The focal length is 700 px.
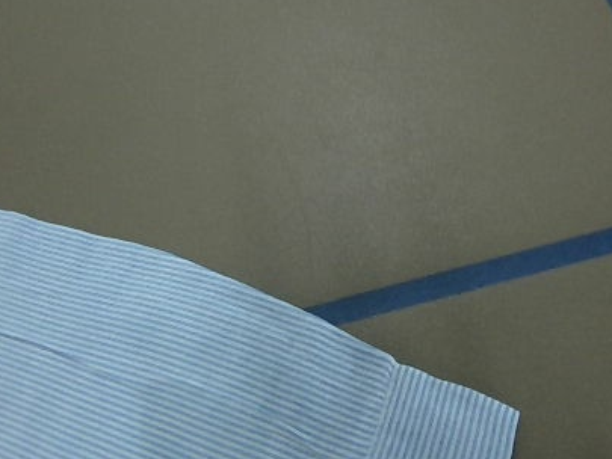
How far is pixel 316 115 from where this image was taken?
307mm

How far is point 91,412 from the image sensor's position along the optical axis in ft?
0.873

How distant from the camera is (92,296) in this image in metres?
0.288

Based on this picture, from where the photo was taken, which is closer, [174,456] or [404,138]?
[174,456]

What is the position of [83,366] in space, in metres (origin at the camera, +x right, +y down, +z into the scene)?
(-0.086, 0.053, 0.276)

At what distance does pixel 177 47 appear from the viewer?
13.52 inches

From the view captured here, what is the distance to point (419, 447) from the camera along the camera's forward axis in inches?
9.24

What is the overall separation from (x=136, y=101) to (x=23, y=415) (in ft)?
0.483

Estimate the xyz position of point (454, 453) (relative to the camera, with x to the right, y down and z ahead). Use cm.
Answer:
(4.9, 7.4, 23.2)

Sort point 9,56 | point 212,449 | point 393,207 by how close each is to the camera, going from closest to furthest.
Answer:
point 212,449
point 393,207
point 9,56

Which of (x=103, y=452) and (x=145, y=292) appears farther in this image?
(x=145, y=292)

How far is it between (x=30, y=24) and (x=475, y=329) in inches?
11.08

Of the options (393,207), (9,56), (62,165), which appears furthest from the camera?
(9,56)

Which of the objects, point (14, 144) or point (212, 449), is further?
point (14, 144)

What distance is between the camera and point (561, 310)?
9.75 inches

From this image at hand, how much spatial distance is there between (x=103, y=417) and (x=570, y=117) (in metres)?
0.217

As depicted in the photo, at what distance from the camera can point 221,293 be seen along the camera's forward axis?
10.86 inches

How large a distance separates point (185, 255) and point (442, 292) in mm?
105

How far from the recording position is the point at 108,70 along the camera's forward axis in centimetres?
34.6

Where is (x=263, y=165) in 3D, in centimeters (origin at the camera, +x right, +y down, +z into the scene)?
(-1.8, -2.8, 30.1)

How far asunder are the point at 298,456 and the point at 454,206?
11.0 centimetres

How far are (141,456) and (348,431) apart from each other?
75 mm

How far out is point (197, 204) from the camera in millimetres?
299
